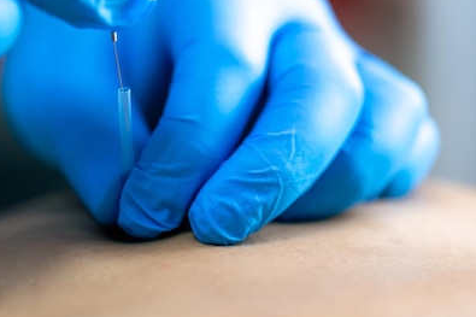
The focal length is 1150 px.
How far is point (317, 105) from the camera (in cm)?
23.6
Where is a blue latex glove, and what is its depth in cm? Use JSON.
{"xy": [219, 103], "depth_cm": 23.3}
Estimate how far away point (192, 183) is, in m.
0.230
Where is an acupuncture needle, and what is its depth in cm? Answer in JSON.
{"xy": [124, 113], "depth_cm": 23.6}
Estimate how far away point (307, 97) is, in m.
0.236
